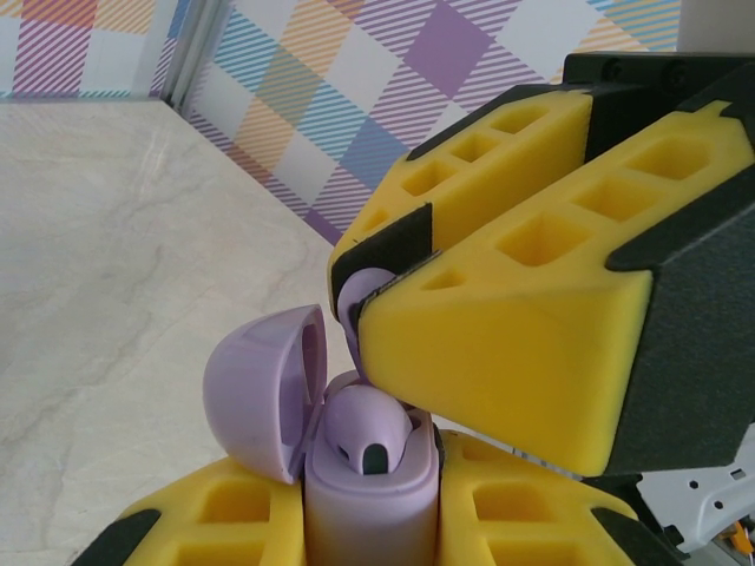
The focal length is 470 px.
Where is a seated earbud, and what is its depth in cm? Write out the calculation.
Position in the image: (368, 425)
Opposite edges: (324, 412), (404, 446)
Apparent size = sqrt((404 - 324)^2 + (446 - 412)^2) = 87 px
Real size: about 1.3 cm
Distance = focal length * real size / apparent size = 470 * 1.3 / 87 = 7.0 cm
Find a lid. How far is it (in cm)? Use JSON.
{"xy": [266, 377], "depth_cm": 6.3}
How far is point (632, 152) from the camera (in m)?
0.071
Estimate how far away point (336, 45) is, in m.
0.662
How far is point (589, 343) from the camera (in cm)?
5.7
